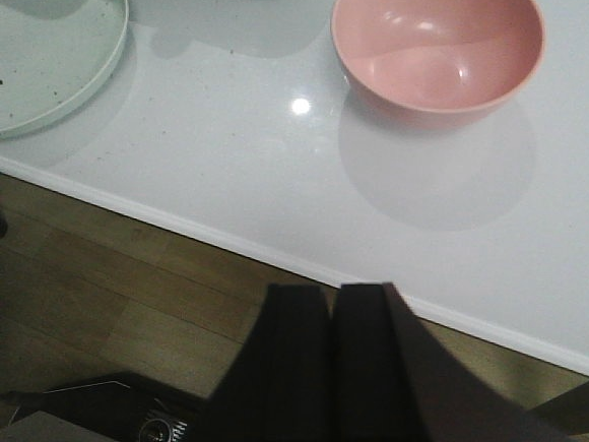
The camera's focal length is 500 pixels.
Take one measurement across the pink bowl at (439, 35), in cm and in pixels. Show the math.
Actual span ≈ 12.8 cm
Edges: (333, 40), (542, 40)
Span in pixels = 542 − 333 = 209 px
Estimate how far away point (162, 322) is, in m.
1.05
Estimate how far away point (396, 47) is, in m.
0.37
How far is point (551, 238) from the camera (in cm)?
31.8
